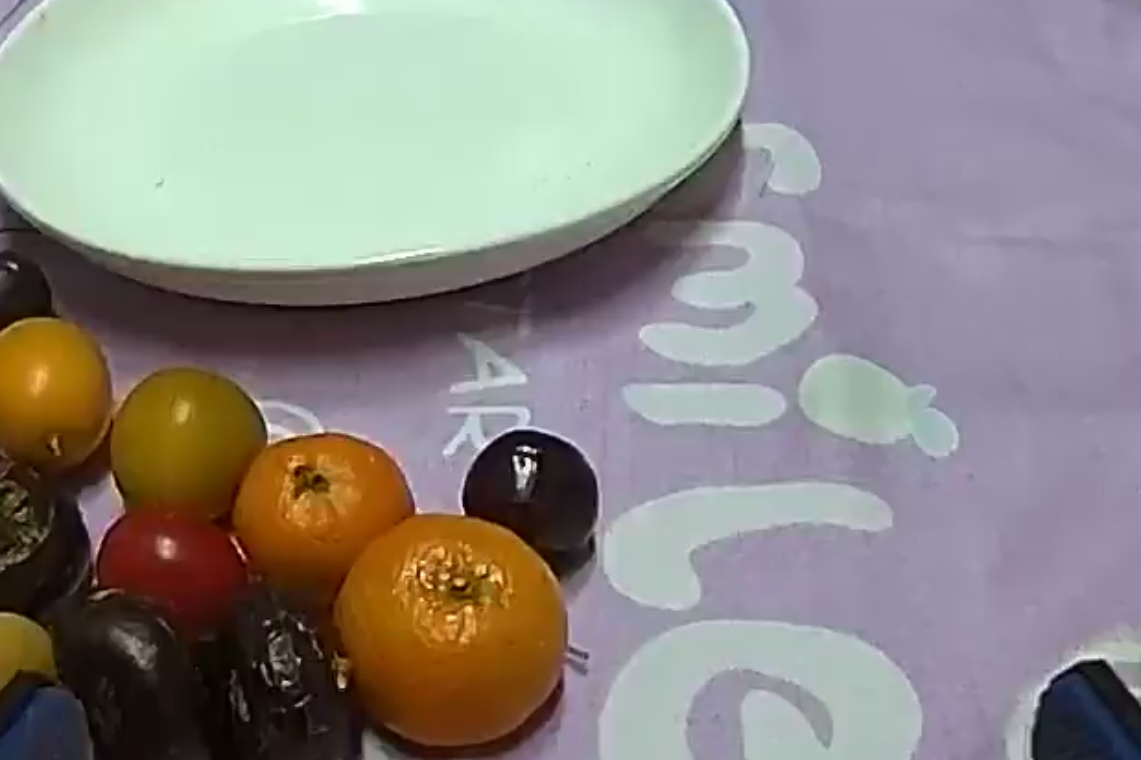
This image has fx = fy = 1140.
If the robot picked up the dark brown fruit at 4,545, it would carry it to the big orange at 454,635 by moving it to the right in the frame.
The position of the dark brown fruit at 4,545, relative to the round red tomato at 177,561 in the camera's left/right, up/down and forward/back directions, is 1.6 in left, 0.1 in up and 0.0 in back.
